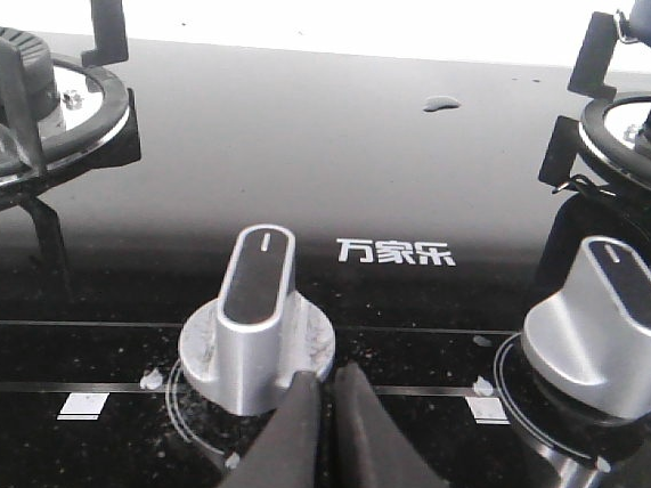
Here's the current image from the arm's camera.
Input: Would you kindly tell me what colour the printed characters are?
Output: The printed characters are white.
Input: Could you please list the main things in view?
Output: Gas stove, two knobs, burners, gripper tips
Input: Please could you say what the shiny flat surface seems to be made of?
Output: Dark, glossy glass
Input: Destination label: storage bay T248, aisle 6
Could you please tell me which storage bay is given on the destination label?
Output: Bay T248
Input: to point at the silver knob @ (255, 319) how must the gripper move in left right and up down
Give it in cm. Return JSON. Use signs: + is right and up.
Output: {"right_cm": -1.7, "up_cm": 0.8}
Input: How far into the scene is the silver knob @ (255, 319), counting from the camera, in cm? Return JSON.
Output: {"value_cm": 13.7}
